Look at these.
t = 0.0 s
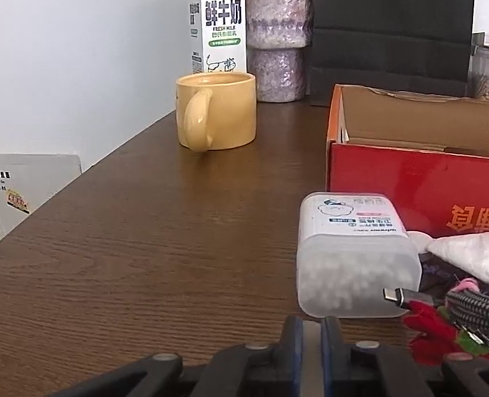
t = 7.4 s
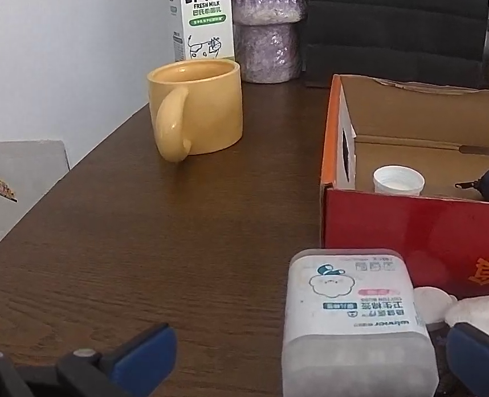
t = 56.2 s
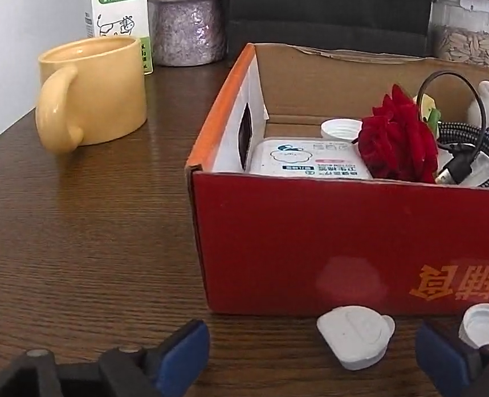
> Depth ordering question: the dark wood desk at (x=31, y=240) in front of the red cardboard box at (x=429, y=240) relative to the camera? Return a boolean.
False
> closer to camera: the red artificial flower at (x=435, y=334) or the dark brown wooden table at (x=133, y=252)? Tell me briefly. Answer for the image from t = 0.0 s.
The red artificial flower, by the look of it.
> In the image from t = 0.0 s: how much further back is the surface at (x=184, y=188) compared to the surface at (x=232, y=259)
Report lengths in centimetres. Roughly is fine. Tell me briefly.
Around 11cm, I think.
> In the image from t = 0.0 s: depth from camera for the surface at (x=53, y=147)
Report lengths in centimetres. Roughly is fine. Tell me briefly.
About 99cm.
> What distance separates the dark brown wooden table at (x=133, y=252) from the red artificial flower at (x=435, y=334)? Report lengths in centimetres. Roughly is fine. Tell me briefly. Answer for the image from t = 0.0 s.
About 21cm.
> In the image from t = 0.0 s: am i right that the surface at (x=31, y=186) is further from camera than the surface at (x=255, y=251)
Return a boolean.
True
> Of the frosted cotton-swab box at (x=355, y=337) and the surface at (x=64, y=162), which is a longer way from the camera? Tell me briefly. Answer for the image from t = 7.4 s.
The surface at (x=64, y=162).
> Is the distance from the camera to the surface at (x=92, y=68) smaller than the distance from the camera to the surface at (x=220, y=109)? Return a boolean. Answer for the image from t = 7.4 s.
False
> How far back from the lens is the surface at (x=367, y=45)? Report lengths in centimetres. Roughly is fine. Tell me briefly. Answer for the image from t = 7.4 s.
Approximately 55cm.
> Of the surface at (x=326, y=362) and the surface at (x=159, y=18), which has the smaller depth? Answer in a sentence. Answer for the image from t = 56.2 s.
I'd say the surface at (x=326, y=362).
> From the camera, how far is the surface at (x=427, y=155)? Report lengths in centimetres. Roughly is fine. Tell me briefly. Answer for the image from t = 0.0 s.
Roughly 25cm.
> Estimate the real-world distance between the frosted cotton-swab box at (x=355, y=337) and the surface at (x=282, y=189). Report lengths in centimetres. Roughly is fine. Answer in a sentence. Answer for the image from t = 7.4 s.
I get 20cm.
